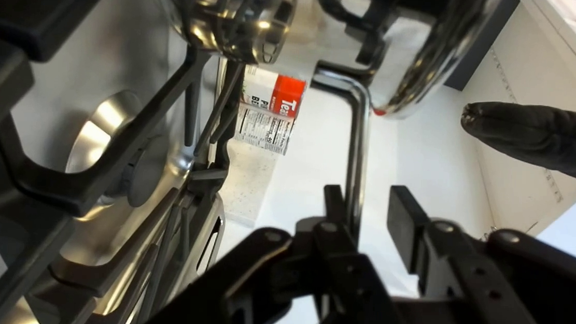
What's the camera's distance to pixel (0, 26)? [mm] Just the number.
101
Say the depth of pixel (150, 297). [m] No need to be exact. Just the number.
0.33
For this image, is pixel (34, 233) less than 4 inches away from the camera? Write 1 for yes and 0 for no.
0
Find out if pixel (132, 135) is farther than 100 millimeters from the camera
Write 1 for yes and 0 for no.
1
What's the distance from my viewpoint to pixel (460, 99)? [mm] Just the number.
962
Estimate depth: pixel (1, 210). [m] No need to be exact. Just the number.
0.14
